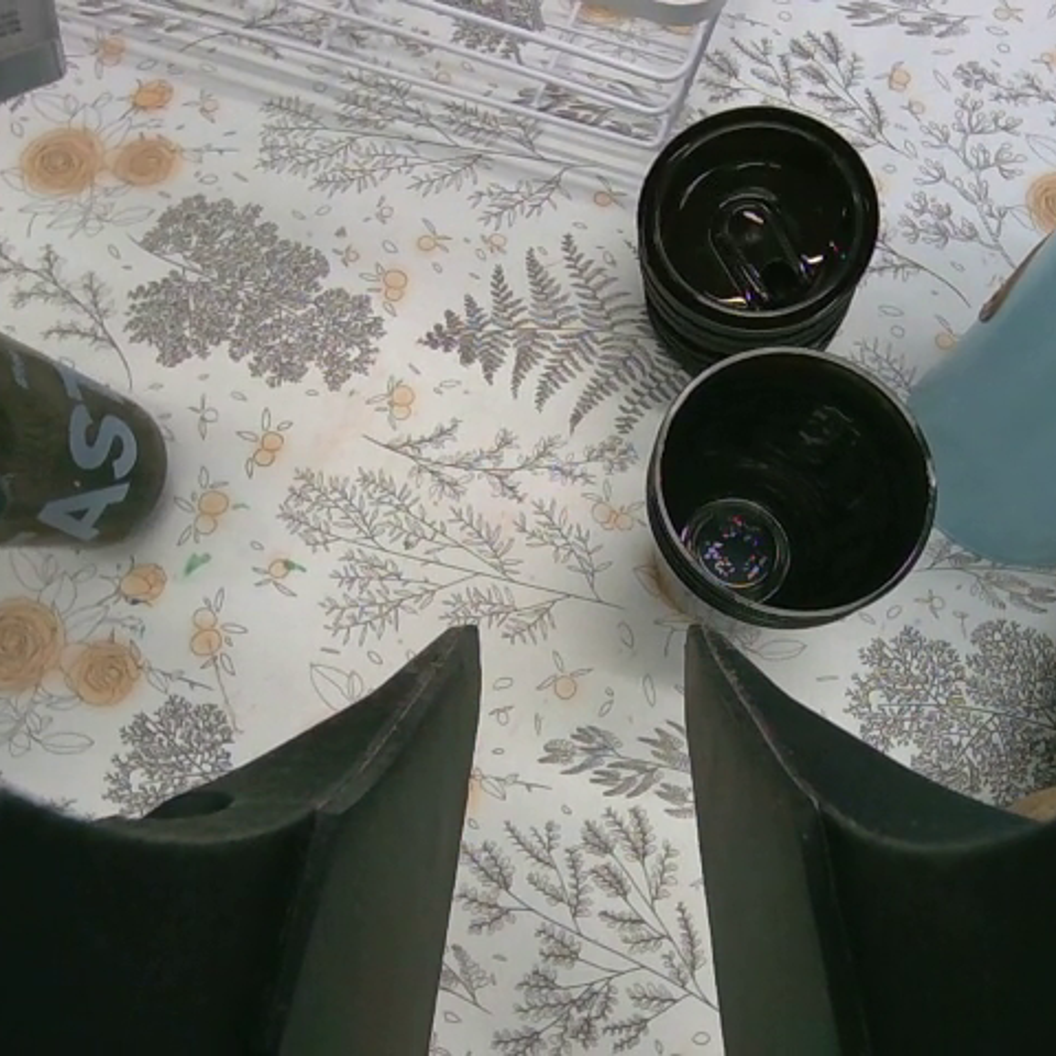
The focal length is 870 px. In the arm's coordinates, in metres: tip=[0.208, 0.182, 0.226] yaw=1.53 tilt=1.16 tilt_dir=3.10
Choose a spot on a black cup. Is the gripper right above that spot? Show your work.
Black cup: pixel (790, 478)
Where the gripper would land: (583, 734)
Offset right in the image ~ 0.080 m
Offset up in the image ~ 0.094 m
Image right, in the arm's axes = (cos(yaw), sin(yaw)) = (cos(1.53), sin(1.53)) = (0.041, 0.999)
Image up, in the arm's axes = (-sin(yaw), cos(yaw)) = (-0.999, 0.041)
Move = offset right * image right + offset up * image up = 0.080 * (0.041, 0.999) + 0.094 * (-0.999, 0.041) = (-0.091, 0.084) m
Target = tip + move = (0.208, 0.182) + (-0.091, 0.084) = (0.117, 0.266) m
Length of the move = sqrt((-0.091)**2 + 0.084**2) = 0.124 m
Lined up (within 0.02 m)? 0.124 >= 0.02, so no
